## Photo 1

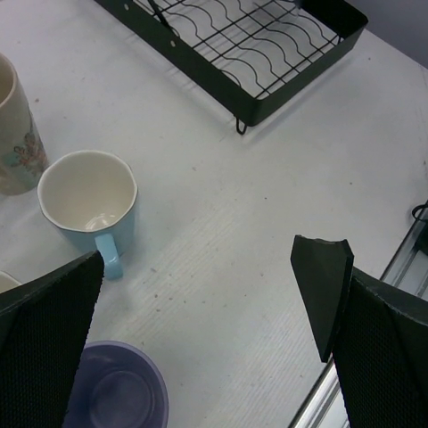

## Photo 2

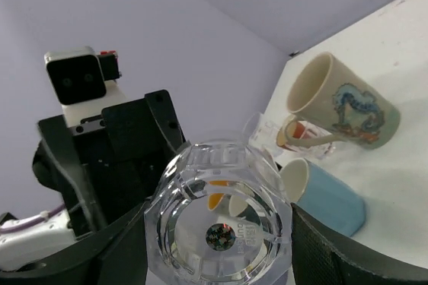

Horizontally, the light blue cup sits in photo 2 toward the right.
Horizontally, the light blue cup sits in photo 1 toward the left.
